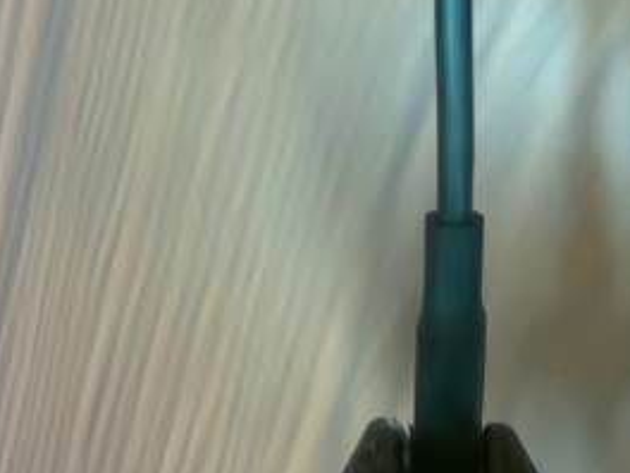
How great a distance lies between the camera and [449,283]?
0.084 metres

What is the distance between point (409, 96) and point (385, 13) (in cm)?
1.7

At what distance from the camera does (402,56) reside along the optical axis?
0.483ft

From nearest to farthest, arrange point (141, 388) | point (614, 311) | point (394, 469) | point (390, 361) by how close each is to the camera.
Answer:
1. point (394, 469)
2. point (614, 311)
3. point (390, 361)
4. point (141, 388)

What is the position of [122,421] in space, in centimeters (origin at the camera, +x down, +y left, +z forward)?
(4.2, 4.2, 19.1)

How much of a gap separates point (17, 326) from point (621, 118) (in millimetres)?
145

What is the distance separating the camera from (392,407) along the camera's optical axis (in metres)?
0.162

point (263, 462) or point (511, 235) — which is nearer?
point (511, 235)

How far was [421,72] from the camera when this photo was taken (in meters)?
0.146

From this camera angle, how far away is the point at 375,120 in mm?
152

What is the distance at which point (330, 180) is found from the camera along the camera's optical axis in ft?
0.519

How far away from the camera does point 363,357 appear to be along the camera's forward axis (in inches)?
6.41

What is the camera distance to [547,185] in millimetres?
140

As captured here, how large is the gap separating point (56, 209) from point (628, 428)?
0.433ft

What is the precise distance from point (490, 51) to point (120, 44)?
0.080 metres

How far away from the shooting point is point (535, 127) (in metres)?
0.139

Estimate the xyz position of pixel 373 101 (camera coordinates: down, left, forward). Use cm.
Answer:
(-2.6, -1.2, 15.1)

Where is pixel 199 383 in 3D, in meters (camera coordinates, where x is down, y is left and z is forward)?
(0.032, 0.024, 0.180)

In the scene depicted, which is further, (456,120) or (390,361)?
(390,361)

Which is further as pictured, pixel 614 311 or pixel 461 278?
pixel 614 311

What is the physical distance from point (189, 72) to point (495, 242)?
0.238ft

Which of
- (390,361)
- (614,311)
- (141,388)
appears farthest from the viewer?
(141,388)

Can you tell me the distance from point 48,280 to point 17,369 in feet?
0.080
